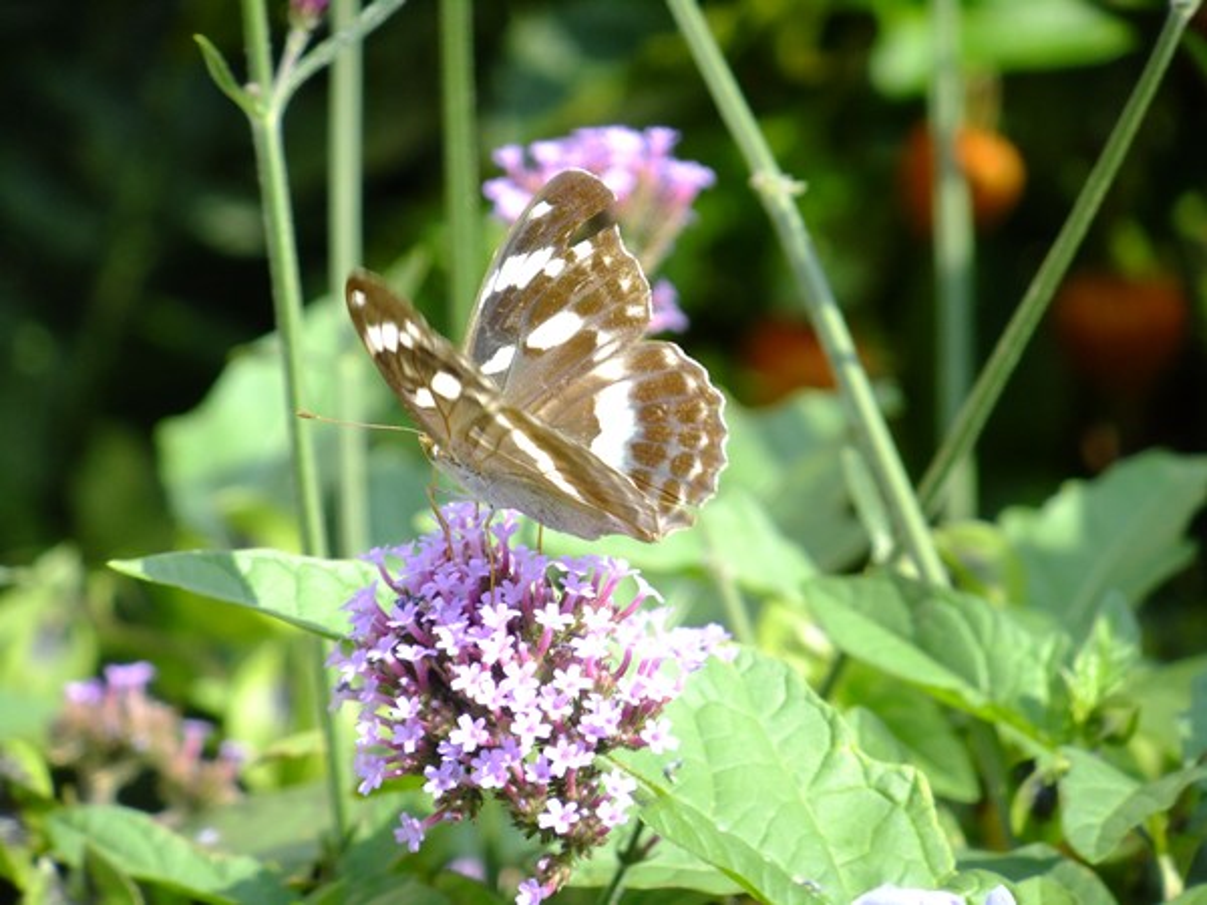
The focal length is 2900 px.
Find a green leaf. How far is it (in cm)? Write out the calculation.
Location: (262, 582)
Edge pixels: (111, 562), (369, 584)
Apparent size = sqrt((369 - 111)^2 + (584 - 562)^2) = 259 px
True size ≈ 3.1 cm
Distance from the camera = focal length * true size / apparent size = 2900 * 3.1 / 259 = 34.7 cm
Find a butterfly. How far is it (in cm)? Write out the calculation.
Location: (556, 379)
Edge pixels: (371, 274), (693, 519)
Apparent size = sqrt((693 - 371)^2 + (519 - 274)^2) = 405 px
True size ≈ 5.1 cm
Distance from the camera = focal length * true size / apparent size = 2900 * 5.1 / 405 = 36.5 cm
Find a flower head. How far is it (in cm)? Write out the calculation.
Location: (630, 182)
Edge pixels: (505, 145), (684, 224)
Apparent size = sqrt((684 - 505)^2 + (224 - 145)^2) = 196 px
True size ≈ 2.9 cm
Distance from the camera = focal length * true size / apparent size = 2900 * 2.9 / 196 = 42.9 cm
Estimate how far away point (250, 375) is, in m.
0.58
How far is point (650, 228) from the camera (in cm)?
42.9
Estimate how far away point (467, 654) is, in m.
0.34
